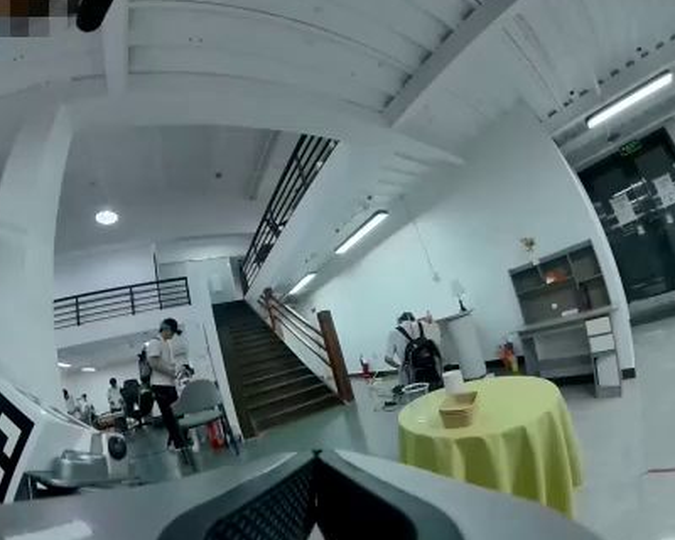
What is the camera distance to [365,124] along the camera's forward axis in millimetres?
1943

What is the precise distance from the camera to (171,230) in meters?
5.957

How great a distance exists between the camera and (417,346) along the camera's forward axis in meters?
2.187

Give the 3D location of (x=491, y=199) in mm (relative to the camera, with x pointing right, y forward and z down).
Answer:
(1656, 2589, -804)

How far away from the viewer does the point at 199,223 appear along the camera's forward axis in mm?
6376

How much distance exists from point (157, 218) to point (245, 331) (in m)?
3.983

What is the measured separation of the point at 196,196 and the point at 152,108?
19.915 ft

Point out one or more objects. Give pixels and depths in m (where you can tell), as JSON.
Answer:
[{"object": "container", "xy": [459, 407]}, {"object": "staircase", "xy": [275, 365], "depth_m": 3.761}]

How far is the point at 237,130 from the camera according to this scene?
499.1 cm

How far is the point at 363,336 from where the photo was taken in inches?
181.17

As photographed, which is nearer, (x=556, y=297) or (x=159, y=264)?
(x=556, y=297)

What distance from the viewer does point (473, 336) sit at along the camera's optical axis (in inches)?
97.35

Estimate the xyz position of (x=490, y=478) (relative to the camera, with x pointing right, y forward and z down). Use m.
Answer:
(0.422, 0.479, 0.524)

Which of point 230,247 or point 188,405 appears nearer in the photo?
point 188,405

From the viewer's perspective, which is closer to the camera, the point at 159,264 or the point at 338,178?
the point at 338,178

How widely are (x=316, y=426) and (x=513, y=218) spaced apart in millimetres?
2960

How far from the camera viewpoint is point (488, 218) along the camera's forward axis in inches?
104.03

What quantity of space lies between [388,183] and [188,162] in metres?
4.569
